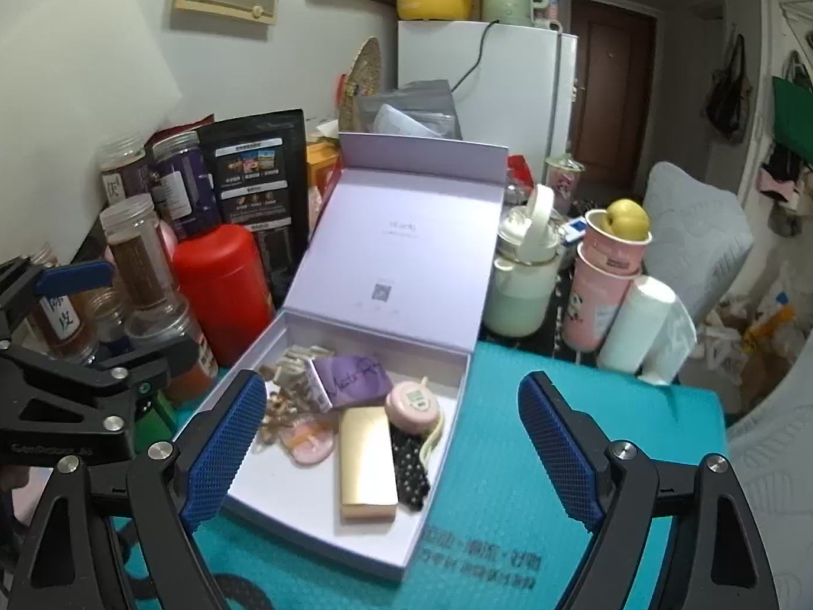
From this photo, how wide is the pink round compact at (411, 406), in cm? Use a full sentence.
From the image, the width of the pink round compact at (411, 406) is estimated at 5.0 cm.
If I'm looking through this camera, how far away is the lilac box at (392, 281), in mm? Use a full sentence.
Seen from the camera, the lilac box at (392, 281) lies at a depth of 405 mm.
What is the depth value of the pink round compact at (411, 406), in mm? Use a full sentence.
Relative to the camera, the pink round compact at (411, 406) sits at a depth of 309 mm.
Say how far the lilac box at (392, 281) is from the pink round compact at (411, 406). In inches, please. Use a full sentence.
Going straight from the lilac box at (392, 281) to the pink round compact at (411, 406) covers 5.8 in.
